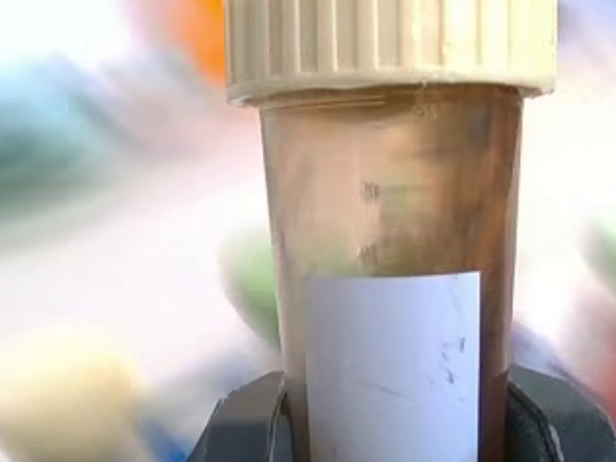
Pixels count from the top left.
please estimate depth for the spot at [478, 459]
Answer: 76 millimetres
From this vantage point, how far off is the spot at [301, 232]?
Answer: 77 millimetres
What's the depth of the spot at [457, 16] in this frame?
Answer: 68 millimetres
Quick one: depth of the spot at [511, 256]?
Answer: 79 millimetres
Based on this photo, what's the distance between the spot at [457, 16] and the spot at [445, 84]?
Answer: 6 millimetres
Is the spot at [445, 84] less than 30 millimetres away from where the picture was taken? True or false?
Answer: False
